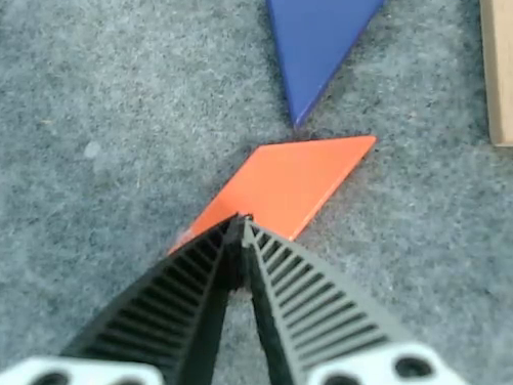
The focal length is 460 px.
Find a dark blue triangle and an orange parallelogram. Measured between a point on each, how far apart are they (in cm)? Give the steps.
Dark blue triangle: at (325, 13), depth: about 13.9 cm
Orange parallelogram: at (290, 184), depth: about 13.2 cm
Offset in the image plane: about 5.2 cm
Depth offset = 13.9 - 13.2 = 0.7 cm
Straight-line distance = sqrt(offset in the image plane^2 + depth offset^2) = sqrt(5.2^2 + 0.7^2) = 5.2 cm
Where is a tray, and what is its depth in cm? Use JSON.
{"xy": [508, 29], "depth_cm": 13.7}
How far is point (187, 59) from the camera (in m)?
0.15
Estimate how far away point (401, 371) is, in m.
0.07
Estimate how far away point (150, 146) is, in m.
0.15
